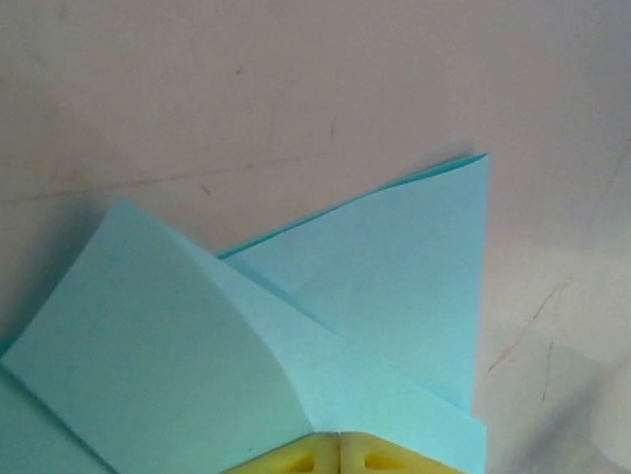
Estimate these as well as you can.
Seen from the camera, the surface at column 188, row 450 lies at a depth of 7 cm.
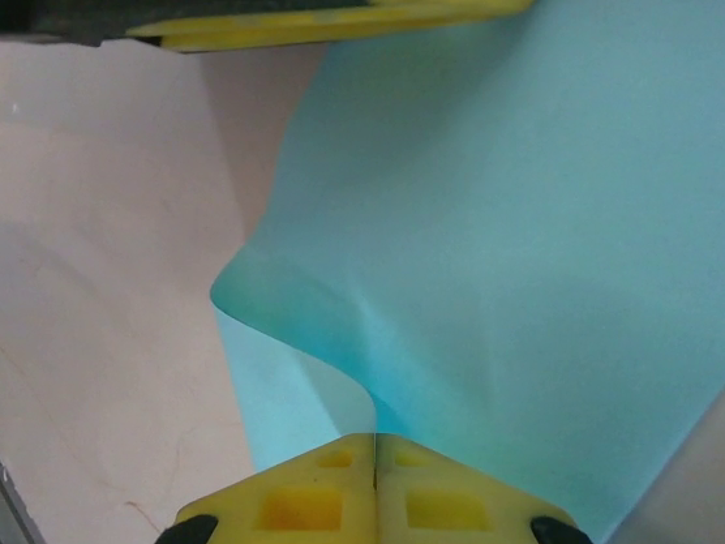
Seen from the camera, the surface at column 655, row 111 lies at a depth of 8 cm.
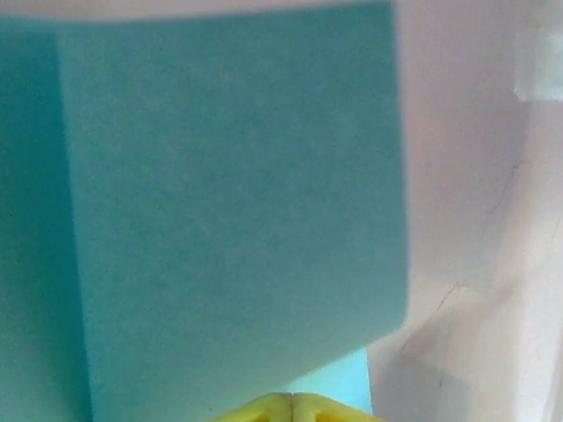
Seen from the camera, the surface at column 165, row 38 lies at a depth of 6 cm.
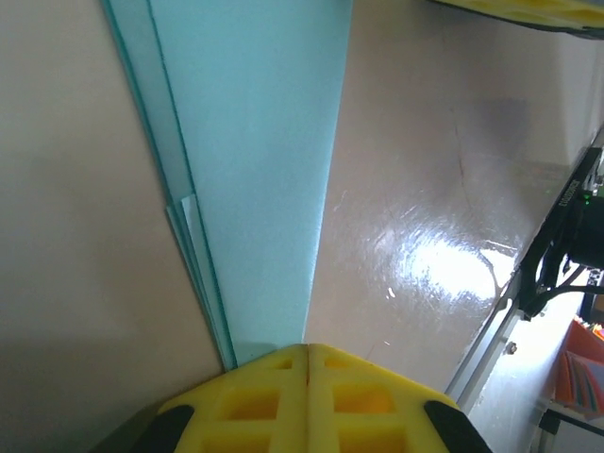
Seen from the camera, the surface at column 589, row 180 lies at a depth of 35 cm.
